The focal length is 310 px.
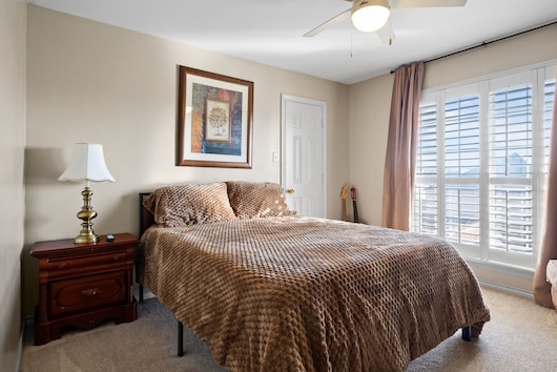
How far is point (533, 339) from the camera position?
2.04 m

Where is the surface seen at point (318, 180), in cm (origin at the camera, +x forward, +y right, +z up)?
(432, 57, 8)

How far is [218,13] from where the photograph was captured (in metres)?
2.66

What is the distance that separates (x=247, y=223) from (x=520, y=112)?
2749 millimetres

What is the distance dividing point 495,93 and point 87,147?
3.71 metres

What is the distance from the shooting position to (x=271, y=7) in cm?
255

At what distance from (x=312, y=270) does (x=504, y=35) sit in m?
3.12

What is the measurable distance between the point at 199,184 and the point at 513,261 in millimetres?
3163

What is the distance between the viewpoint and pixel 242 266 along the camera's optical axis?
1469 millimetres

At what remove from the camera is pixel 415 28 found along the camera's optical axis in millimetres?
2822

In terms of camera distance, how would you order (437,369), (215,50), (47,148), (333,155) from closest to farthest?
(437,369) → (47,148) → (215,50) → (333,155)

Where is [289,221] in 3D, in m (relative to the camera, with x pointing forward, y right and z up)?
(2.87, 0.11, -0.32)

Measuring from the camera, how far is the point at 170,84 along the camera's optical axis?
126 inches

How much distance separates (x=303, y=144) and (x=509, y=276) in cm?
270

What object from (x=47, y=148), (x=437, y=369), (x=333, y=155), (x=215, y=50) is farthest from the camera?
(x=333, y=155)

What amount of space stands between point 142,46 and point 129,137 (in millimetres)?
870

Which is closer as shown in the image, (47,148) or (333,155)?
(47,148)

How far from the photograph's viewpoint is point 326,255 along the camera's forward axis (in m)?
1.58

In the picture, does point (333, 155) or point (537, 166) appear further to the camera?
point (333, 155)

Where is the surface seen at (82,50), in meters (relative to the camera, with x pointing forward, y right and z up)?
(2.77, -1.66, 1.15)

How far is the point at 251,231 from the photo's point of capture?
2.33 meters

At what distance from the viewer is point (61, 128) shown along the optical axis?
105 inches

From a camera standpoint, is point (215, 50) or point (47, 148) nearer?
point (47, 148)
